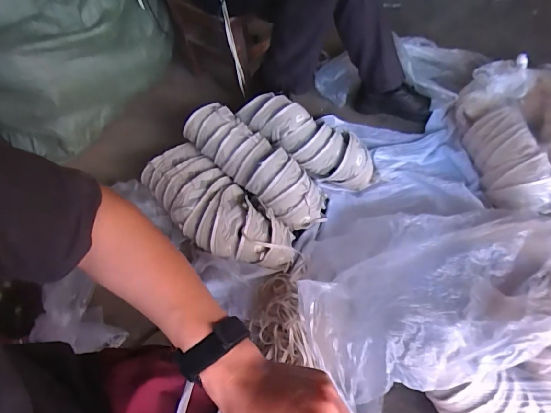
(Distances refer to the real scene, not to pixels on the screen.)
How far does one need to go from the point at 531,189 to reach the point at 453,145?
0.242 meters

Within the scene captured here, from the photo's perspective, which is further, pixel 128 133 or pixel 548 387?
pixel 128 133

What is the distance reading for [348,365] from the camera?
25.29 inches

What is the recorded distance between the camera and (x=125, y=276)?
35.1cm

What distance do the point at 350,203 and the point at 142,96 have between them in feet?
2.250

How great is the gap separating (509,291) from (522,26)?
1.095m

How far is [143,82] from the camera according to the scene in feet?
3.759

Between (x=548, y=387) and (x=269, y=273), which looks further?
(x=269, y=273)

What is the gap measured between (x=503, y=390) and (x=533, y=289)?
0.635ft

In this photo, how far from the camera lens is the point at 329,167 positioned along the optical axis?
0.961 meters

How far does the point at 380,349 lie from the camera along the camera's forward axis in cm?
61.7

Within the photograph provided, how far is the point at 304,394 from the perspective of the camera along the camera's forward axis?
30.7cm

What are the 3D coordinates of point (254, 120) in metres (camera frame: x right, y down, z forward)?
(-0.055, -0.222, 0.989)

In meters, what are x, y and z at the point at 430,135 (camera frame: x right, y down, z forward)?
(0.442, -0.201, 1.090)

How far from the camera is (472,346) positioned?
660 millimetres

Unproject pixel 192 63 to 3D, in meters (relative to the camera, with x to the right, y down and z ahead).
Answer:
(-0.258, -0.442, 1.189)

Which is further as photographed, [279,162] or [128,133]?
[128,133]

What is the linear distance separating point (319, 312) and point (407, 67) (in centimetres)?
68.0

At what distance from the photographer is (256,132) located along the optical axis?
0.975m

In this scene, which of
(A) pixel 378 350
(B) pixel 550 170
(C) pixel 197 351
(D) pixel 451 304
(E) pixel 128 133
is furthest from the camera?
(E) pixel 128 133

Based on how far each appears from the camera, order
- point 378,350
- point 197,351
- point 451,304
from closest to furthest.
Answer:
1. point 197,351
2. point 378,350
3. point 451,304

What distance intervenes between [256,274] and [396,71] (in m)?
0.635

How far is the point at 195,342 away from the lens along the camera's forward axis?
33.4 cm
